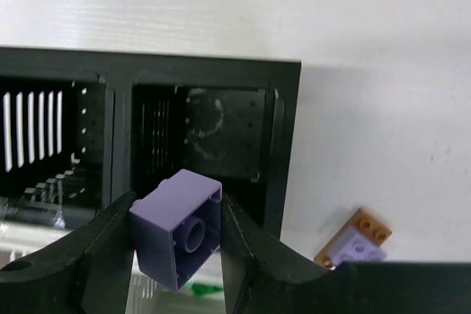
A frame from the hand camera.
**Question:** Estimate the lavender lego located at [176, 222]'s real width, not how big it looks in the image.
**Answer:** 0.045 meters

**Question:** How much distance separates the camera from the lavender lego located at [176, 222]?
**Answer:** 0.124 meters

